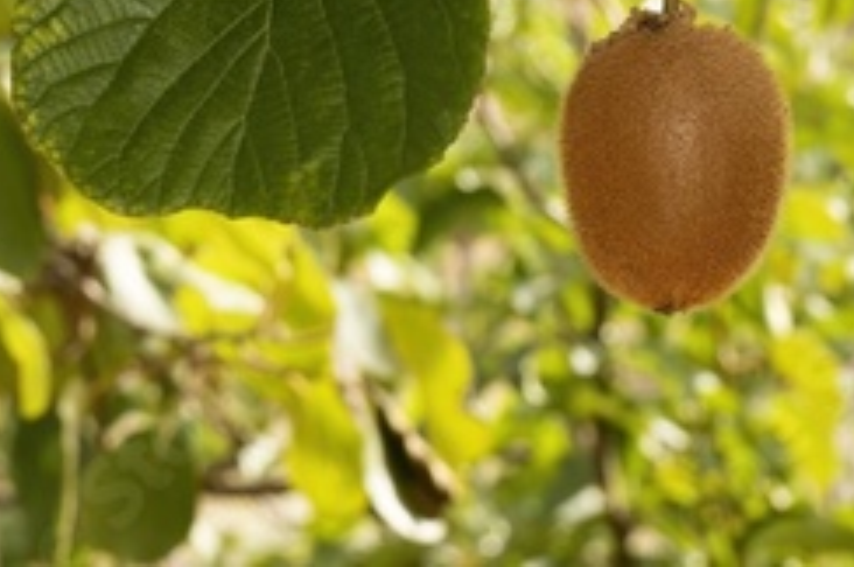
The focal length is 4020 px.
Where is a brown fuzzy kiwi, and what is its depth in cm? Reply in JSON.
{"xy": [673, 159], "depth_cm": 85.6}
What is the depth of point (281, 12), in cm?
83.6
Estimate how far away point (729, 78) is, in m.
0.867
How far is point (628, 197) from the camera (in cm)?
85.6
